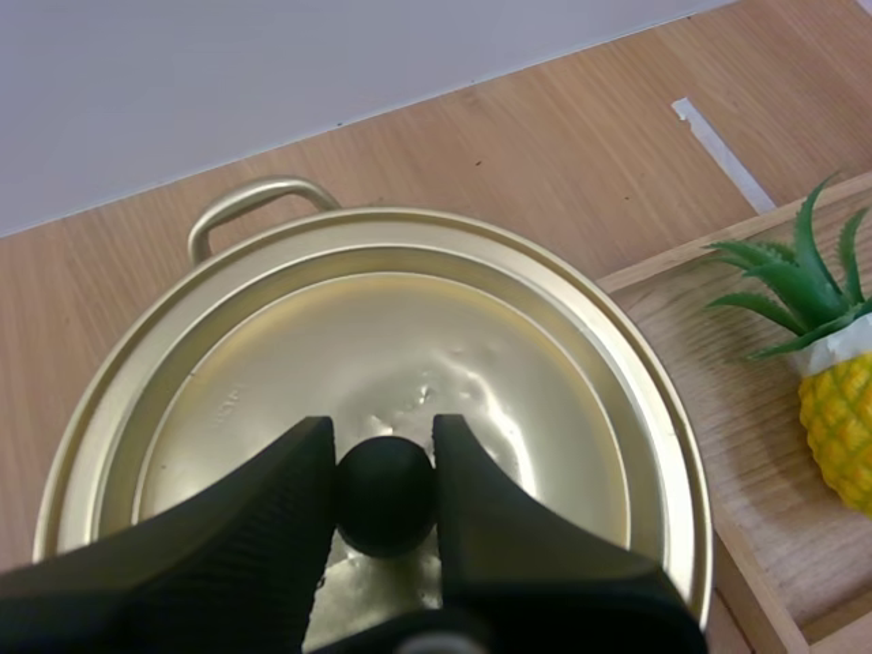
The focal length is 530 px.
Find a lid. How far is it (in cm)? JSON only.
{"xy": [379, 319], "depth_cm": 16.9}
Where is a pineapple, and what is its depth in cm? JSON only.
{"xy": [827, 316], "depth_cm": 19.5}
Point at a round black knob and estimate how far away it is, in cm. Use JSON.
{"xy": [386, 477], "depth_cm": 11.9}
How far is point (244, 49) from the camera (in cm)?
23.4
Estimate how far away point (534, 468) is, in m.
0.15
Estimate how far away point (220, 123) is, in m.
0.26
